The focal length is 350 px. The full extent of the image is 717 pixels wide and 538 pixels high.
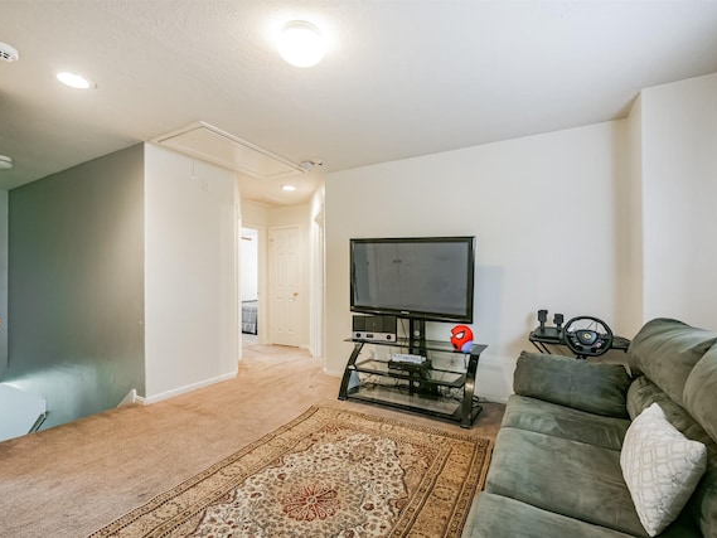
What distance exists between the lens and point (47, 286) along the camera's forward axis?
4.32 m

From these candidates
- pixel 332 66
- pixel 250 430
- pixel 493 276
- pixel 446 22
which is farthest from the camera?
pixel 493 276

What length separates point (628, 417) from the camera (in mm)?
1932

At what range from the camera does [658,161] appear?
2352 mm

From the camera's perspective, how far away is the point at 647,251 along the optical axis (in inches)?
93.4

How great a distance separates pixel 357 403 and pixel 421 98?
2596mm

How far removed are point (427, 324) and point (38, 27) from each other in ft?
11.1

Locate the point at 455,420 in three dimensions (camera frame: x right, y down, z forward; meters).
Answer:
(0.78, 1.21, 2.82)

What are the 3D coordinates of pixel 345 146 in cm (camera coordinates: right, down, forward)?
(-12, -116, 336)

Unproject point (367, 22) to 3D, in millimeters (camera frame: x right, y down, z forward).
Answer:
(43, -1196, 1711)

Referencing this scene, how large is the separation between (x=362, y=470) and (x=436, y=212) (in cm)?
239

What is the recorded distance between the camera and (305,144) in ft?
10.8

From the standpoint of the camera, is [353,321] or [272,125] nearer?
[272,125]

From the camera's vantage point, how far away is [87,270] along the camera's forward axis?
384 cm

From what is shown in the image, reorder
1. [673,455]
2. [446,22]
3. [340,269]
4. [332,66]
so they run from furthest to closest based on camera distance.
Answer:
1. [340,269]
2. [332,66]
3. [446,22]
4. [673,455]

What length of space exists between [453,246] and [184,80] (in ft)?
7.56

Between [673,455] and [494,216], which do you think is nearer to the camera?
[673,455]

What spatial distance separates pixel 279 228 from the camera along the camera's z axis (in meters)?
6.23

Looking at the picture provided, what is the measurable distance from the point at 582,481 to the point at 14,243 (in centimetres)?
671

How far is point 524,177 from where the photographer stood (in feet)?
10.2

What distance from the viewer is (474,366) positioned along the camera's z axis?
2875mm

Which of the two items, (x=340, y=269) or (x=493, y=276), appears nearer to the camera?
(x=493, y=276)

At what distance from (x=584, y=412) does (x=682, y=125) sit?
1.94 m
